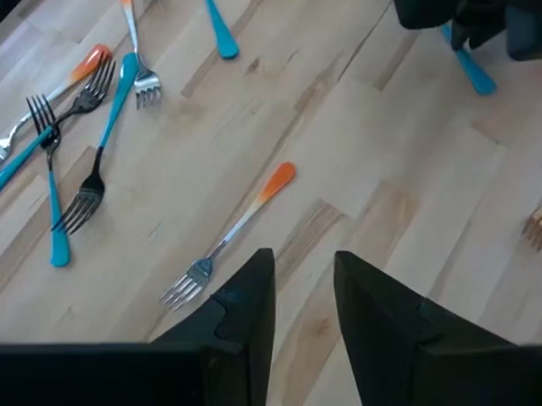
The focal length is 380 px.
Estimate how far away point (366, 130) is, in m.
0.371
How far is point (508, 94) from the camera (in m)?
0.373
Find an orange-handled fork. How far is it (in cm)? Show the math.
Pixel: (191, 284)
Endpoints: (169, 307), (295, 168)
Span in pixels = sqrt((295 - 169)**2 + (307 - 168)**2) = 188 px
Physical span ~ 17.3 cm
Distance from the camera = focal length * physical span / span in pixels = 380 * 17.3 / 188 = 35.0 cm
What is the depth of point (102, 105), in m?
0.391
